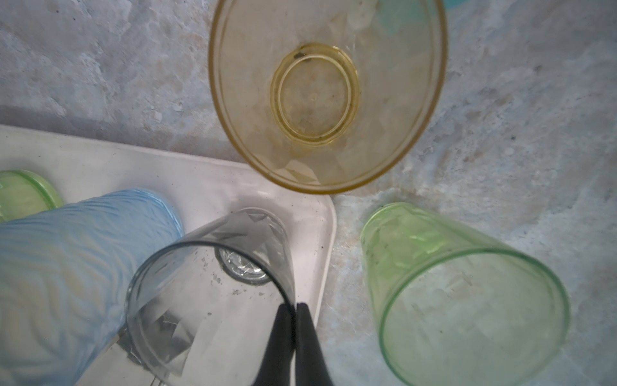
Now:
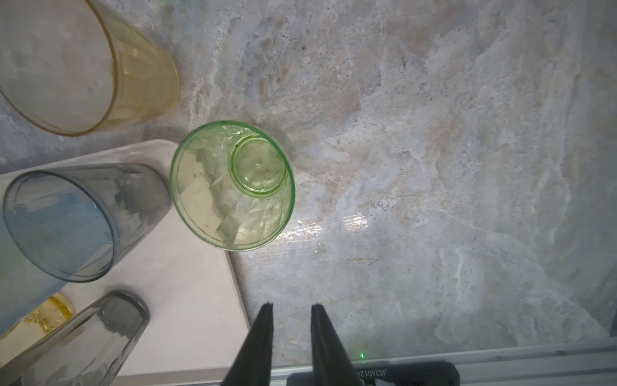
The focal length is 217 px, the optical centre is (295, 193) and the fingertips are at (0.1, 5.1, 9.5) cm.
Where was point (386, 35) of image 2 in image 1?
[605, 162]
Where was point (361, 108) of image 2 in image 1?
[538, 223]
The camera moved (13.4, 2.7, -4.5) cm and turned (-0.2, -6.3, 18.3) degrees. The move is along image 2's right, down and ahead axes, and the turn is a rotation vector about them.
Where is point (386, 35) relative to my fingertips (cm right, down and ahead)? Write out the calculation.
Match in image 1: (605, 162)
Lens distortion: small
With the camera's turn undone = (605, 162) rotated by (0.2, 6.3, -18.3) degrees = (659, 37)
Parallax in x = 659 - 386 = 273 px
Pixels from centre = 659 - 295 = 364 px
Depth = (focal length * move right - pixels from centre * move ahead) / parallax = (217 * 13.4 - 364 * (-4.5)) / 273 = (2907.8 - (-1638)) / 273 = 4545.8 / 273 = 16.7 cm
Right of the camera: about 7.1 cm
Down from the camera: about -11.3 cm
From the fingertips = (right, down, depth) - fingertips = (7.1, -11.3, 16.7) - (0.1, 5.1, 9.5) = (7.0, -16.4, 7.2) cm
Would closing now pinch that exact spot? no
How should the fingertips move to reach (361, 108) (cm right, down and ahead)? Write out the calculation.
Match in image 1: (538, 223)
Lens distortion: small
With the camera's turn undone = (538, 223) rotated by (0.2, 6.3, -18.3) degrees = (596, 133)
Parallax in x = 596 - 361 = 235 px
Pixels from centre = 596 - 295 = 301 px
Depth = (focal length * move right - pixels from centre * move ahead) / parallax = (217 * 13.4 - 301 * (-4.5)) / 235 = (2907.8 - (-1354.5)) / 235 = 4262.3 / 235 = 18.1 cm
Right of the camera: about 5.6 cm
Down from the camera: about -6.6 cm
From the fingertips = (right, down, depth) - fingertips = (5.6, -6.6, 18.1) - (0.1, 5.1, 9.5) = (5.5, -11.7, 8.6) cm
Would closing now pinch that exact spot? no
